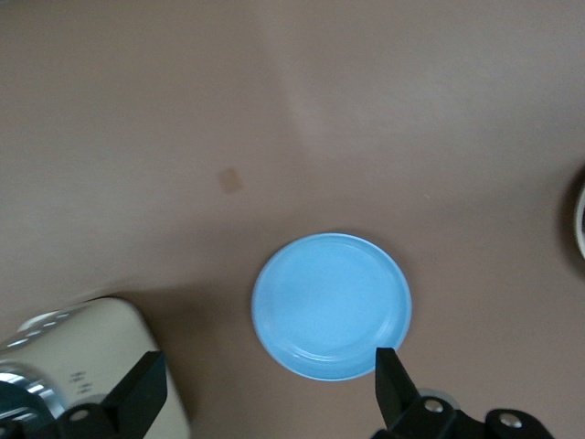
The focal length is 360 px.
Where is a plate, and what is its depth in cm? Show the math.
Pixel: (332, 296)
Edges: (252, 306), (410, 306)
Size in the image = 410 - 252 = 158 px
Real size ≈ 20.2 cm
Depth = focal length · real size / size in the image = 360 · 20.2 / 158 = 46.0 cm
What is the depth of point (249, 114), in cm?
43.3
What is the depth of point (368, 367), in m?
0.46
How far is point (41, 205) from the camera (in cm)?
45.8
